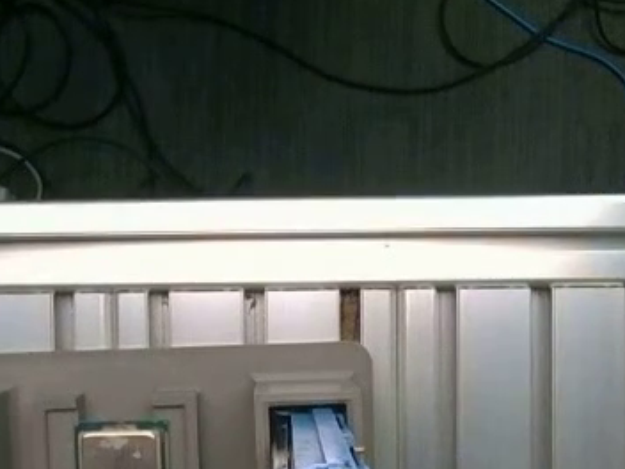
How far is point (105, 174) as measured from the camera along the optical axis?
1130 millimetres

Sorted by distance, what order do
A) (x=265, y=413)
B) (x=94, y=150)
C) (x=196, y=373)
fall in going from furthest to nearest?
1. (x=94, y=150)
2. (x=196, y=373)
3. (x=265, y=413)

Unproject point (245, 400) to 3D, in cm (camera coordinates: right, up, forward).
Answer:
(-2.7, -6.7, 27.7)

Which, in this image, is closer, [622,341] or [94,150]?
[622,341]

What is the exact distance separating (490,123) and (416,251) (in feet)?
3.02

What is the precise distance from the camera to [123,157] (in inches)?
44.61

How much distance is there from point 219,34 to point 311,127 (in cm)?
20.8

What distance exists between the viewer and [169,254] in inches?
11.43

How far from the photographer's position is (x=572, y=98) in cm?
117.4

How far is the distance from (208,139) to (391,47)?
1.075ft

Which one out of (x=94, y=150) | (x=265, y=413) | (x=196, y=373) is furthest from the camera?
(x=94, y=150)

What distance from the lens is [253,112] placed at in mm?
1146

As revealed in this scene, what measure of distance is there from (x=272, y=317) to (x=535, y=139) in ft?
3.19

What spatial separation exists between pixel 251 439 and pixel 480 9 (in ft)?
3.43

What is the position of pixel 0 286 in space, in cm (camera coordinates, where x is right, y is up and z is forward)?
(-13.0, -2.2, 28.6)

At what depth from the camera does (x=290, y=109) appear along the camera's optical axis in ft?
3.77

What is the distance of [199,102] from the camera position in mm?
1144

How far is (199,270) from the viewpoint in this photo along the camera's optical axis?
0.29 m

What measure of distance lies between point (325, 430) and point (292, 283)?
0.330 ft

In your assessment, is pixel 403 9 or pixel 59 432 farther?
pixel 403 9

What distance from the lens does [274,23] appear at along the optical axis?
3.802 ft

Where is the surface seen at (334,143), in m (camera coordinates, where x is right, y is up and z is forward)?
(0.034, 0.144, 1.149)
